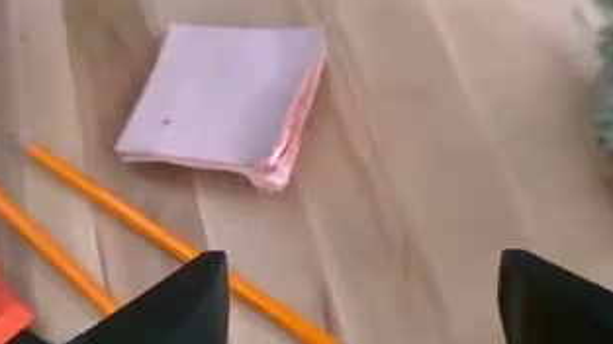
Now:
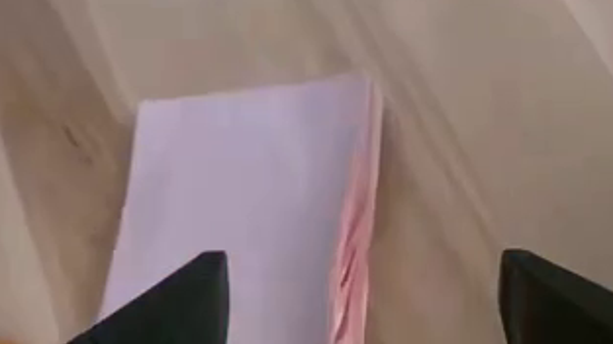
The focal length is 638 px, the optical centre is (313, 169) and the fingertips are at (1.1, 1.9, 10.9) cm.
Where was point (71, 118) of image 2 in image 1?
[118, 23]
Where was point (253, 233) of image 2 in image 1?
[231, 108]
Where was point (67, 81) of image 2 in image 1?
[120, 1]
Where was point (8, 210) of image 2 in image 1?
[61, 70]
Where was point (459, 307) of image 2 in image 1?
[352, 180]
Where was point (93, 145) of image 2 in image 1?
[130, 43]
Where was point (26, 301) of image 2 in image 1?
[63, 127]
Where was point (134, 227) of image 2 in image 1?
[151, 96]
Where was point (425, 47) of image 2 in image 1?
[356, 33]
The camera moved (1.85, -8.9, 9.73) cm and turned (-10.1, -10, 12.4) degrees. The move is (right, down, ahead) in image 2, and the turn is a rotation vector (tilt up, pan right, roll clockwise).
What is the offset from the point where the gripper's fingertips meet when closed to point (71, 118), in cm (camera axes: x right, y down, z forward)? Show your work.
In image 1: (118, 23)
Lens distortion: small
With the camera's turn undone = (118, 23) rotated by (10.1, 10, -12.4) degrees = (189, -57)
Parallax in y = -57 - 118 = -175 px
Pixels from centre = -57 - 169 = -226 px
Depth = (focal length * move down - pixels from centre * move ahead) / parallax = (638 * (-8.9) - (-226) * 9.73) / (-175) = (-5678.2 - (-2198.98)) / (-175) = -3479.22 / (-175) = 19.9 cm
Right of the camera = (x - centre x) * depth / focal length = (71 - 313) * 19.9 / 638 = -7.5 cm
Down from the camera = (y - centre y) * depth / focal length = (118 - 169) * 19.9 / 638 = -1.6 cm
From the fingertips = (right, down, depth) - fingertips = (-7.5, -1.6, 19.9) - (1.1, 1.9, 10.9) = (-8.6, -3.5, 9.0) cm
Would closing now pinch that exact spot? no
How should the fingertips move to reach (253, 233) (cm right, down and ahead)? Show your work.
In image 1: (231, 108)
Lens distortion: small
With the camera's turn undone = (231, 108) rotated by (10.1, 10, -12.4) degrees = (318, 1)
Parallax in y = 1 - 233 = -232 px
Pixels from centre = 1 - 169 = -168 px
Depth = (focal length * move down - pixels from centre * move ahead) / parallax = (638 * (-8.9) - (-168) * 9.73) / (-232) = (-5678.2 - (-1634.64)) / (-232) = -4043.56 / (-232) = 17.4 cm
Right of the camera = (x - centre x) * depth / focal length = (253 - 313) * 17.4 / 638 = -1.6 cm
Down from the camera = (y - centre y) * depth / focal length = (233 - 169) * 17.4 / 638 = 1.7 cm
From the fingertips = (right, down, depth) - fingertips = (-1.6, 1.7, 17.4) - (1.1, 1.9, 10.9) = (-2.7, -0.2, 6.5) cm
Would closing now pinch that exact spot? no
